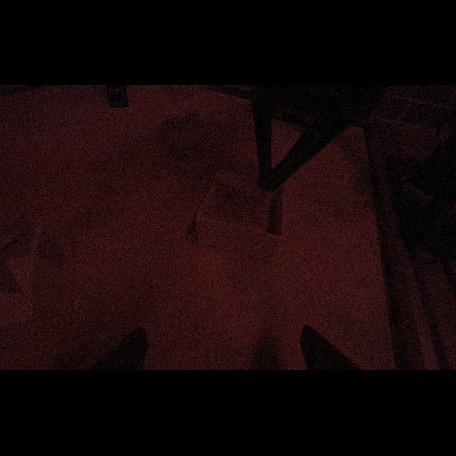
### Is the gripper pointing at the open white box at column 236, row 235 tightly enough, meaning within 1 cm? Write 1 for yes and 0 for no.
0

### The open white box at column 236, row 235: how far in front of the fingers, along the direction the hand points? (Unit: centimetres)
5.8

